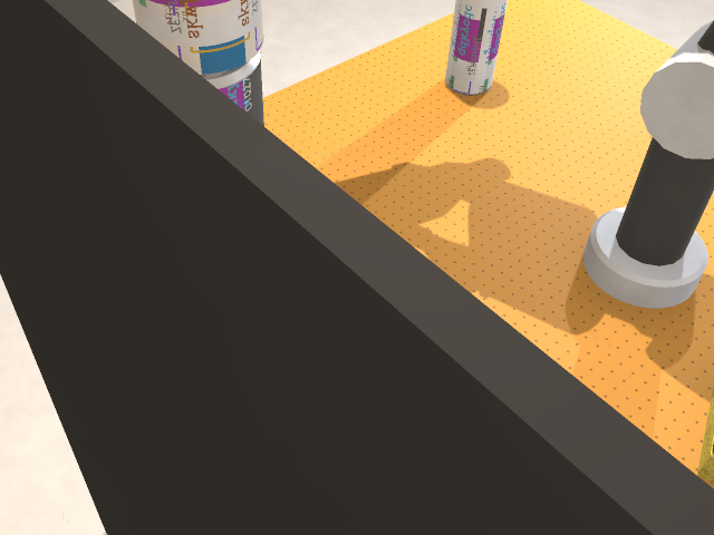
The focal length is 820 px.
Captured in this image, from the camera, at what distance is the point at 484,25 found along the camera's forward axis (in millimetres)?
859

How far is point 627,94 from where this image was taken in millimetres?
940

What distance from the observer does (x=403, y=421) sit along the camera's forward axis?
0.827 feet

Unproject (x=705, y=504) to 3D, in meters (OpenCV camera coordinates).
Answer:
(0.078, 0.053, 0.187)

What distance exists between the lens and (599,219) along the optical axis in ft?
2.443

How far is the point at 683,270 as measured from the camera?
2.304ft

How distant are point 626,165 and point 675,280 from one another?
0.196 m

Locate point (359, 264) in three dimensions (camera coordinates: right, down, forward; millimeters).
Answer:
(1, -1, 234)

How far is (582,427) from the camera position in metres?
0.199

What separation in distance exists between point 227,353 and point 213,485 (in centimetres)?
17.5

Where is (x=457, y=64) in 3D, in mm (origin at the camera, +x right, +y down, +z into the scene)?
(110, -223, 901)

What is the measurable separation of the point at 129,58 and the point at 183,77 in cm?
2.4

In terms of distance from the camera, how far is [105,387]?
643 millimetres

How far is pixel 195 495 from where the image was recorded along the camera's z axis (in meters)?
0.560

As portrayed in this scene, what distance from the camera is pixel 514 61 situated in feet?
3.209

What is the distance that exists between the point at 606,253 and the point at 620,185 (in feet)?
0.476
